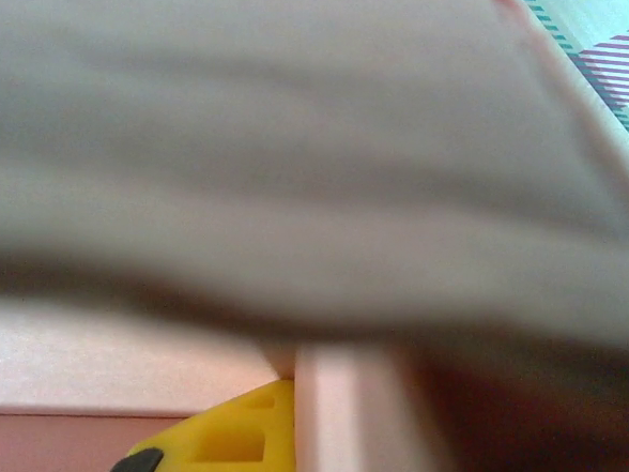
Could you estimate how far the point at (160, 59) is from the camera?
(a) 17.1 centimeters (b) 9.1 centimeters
(a) 17.1 centimeters
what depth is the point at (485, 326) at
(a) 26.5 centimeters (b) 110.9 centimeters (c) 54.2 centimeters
(a) 26.5 centimeters
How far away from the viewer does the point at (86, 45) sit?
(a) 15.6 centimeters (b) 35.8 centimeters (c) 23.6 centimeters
(a) 15.6 centimeters
